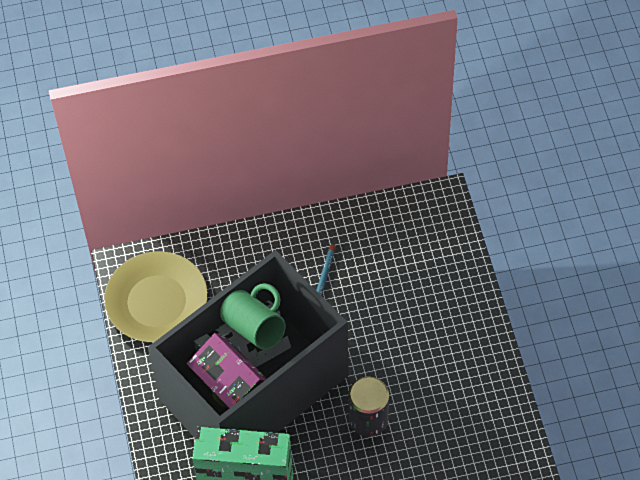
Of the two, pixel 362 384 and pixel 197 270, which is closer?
pixel 362 384

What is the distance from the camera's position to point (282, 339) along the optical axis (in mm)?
3540

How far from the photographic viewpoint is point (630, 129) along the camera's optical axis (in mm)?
4700

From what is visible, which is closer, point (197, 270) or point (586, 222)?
point (197, 270)

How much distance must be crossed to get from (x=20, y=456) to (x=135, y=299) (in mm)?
772

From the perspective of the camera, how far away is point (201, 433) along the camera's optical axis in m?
3.320

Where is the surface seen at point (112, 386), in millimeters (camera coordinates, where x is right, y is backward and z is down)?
(-477, -4377, 337)

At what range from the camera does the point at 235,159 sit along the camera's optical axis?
3.847 meters

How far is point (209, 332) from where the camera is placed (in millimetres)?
3494

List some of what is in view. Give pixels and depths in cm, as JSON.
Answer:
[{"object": "can", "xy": [368, 406], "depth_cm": 345.5}, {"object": "plate", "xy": [153, 294], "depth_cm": 370.1}]

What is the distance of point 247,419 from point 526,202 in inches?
55.64

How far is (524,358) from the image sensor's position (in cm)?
439.0

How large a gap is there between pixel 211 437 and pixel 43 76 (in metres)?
1.758

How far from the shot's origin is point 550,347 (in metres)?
4.403

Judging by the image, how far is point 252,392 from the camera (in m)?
3.352

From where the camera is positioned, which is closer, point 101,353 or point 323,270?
point 323,270

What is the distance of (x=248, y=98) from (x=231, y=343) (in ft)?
1.668

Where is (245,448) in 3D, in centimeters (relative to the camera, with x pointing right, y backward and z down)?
(-12.9, -330.4, 36.2)
